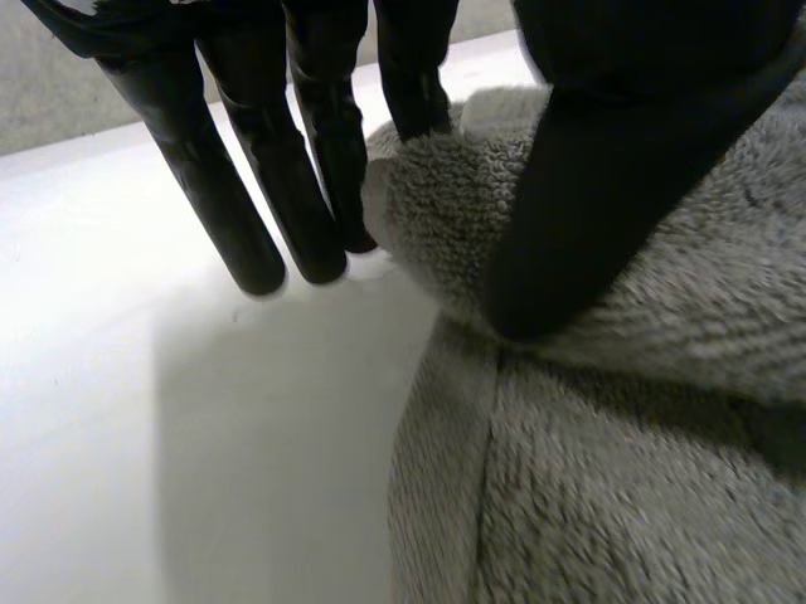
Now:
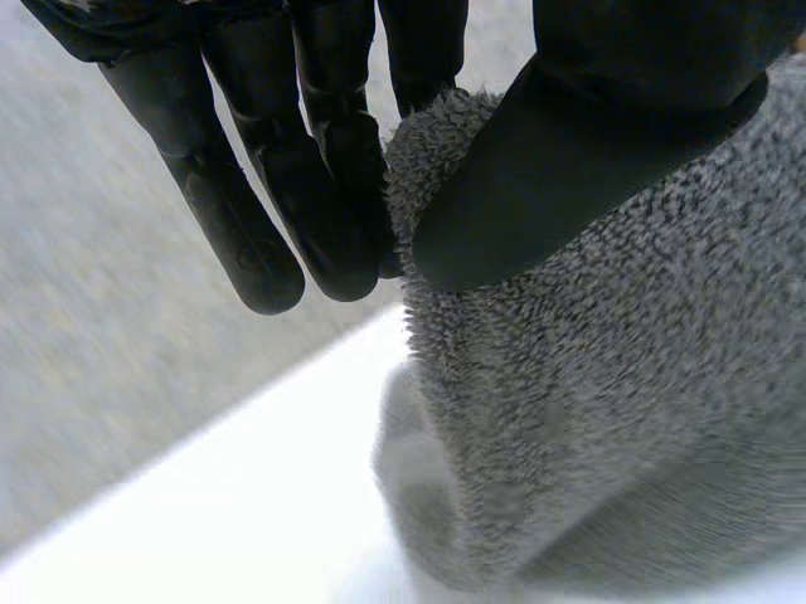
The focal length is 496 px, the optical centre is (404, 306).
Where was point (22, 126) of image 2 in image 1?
out of view
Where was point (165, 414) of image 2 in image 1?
[48, 101]
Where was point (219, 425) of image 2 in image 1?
[110, 133]
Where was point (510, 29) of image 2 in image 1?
out of view
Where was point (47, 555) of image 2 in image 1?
out of view
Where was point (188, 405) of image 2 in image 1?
[77, 101]
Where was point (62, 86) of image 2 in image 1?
out of view
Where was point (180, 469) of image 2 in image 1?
[53, 157]
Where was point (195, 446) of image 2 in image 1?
[78, 143]
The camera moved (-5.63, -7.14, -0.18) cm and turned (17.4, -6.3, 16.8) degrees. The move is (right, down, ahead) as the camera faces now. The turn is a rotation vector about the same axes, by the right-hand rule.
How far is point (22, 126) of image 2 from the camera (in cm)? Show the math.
Match in image 1: out of view, so can't triangulate
Depth by eye ≈ 52.0 cm
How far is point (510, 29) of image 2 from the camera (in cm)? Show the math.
Match in image 1: out of view, so can't triangulate
Depth by eye ≈ 78.7 cm
